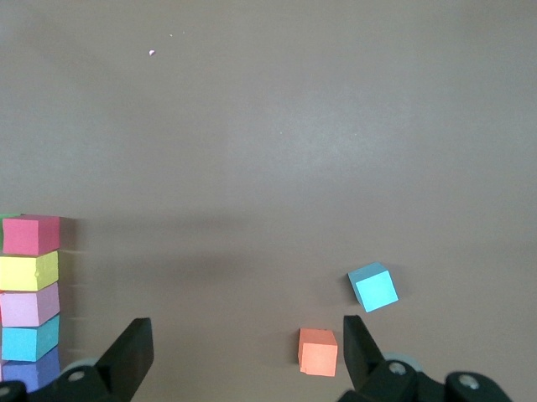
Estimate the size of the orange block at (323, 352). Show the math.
Real size ≈ 6.7 cm
Edge pixels: (299, 351), (337, 353)
Size in the image = √((337 - 299)² + (353 - 351)²) = 38 px
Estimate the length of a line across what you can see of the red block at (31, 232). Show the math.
Real size ≈ 6.9 cm
Edge pixels: (31, 215), (31, 255)
Size in the image = 255 - 215 = 40 px
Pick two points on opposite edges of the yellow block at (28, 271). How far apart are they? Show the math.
Real size ≈ 6.1 cm
Edge pixels: (28, 256), (29, 291)
Size in the image = √((29 - 28)² + (291 - 256)²) = 35 px
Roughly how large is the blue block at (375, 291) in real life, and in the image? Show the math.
Real size ≈ 7.4 cm
Edge pixels: (365, 267), (381, 306)
Size in the image = √((381 - 365)² + (306 - 267)²) = 42 px
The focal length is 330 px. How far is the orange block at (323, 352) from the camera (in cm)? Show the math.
Depth = focal length · real size / size in the image = 330 · 6.7 / 38 = 58.2 cm
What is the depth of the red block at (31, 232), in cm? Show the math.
Depth = focal length · real size / size in the image = 330 · 6.9 / 40 = 56.9 cm
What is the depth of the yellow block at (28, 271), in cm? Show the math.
Depth = focal length · real size / size in the image = 330 · 6.1 / 35 = 57.5 cm
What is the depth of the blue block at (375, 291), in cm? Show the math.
Depth = focal length · real size / size in the image = 330 · 7.4 / 42 = 58.1 cm
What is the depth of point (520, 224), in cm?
61.4
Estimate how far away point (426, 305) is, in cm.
62.7
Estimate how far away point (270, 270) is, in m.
0.616
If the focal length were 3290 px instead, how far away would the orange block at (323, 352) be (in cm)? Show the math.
Depth = focal length · real size / size in the image = 3290 · 6.7 / 38 = 580.1 cm
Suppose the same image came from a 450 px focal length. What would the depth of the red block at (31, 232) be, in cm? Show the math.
Depth = focal length · real size / size in the image = 450 · 6.9 / 40 = 77.6 cm
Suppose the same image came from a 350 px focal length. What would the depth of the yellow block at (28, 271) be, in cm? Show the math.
Depth = focal length · real size / size in the image = 350 · 6.1 / 35 = 61.0 cm
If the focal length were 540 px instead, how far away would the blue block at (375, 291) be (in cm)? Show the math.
Depth = focal length · real size / size in the image = 540 · 7.4 / 42 = 95.1 cm
